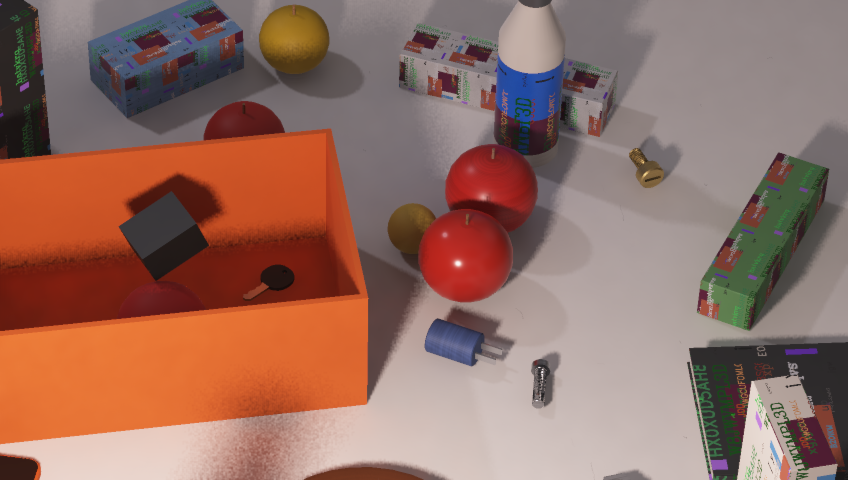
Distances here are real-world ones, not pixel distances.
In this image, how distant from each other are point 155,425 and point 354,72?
0.46m

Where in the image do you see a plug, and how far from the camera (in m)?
(458, 343), 2.279 m

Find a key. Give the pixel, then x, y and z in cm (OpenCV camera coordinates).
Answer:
(272, 281), at (-12.6, 3.5, 235.1)

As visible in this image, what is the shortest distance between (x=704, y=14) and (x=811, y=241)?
0.31 meters

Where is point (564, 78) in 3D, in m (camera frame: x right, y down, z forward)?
(0.124, -0.143, 2.497)

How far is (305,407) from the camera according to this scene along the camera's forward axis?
2.25 m

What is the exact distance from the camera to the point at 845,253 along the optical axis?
239.9 centimetres

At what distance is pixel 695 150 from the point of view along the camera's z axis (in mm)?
2491

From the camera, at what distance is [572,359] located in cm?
230.2

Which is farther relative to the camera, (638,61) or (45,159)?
(638,61)

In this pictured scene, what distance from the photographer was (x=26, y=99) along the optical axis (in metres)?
2.39

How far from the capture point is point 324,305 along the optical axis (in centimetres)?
217.5

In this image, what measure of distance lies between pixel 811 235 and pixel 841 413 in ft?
0.74

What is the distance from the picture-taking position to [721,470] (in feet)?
7.20

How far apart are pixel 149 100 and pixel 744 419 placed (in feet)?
2.06

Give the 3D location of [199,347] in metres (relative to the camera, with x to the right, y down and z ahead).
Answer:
(-0.174, 0.083, 2.184)

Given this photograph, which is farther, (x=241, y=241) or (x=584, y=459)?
(x=241, y=241)

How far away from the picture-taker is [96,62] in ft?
8.24

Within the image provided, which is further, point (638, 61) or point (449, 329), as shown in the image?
point (638, 61)
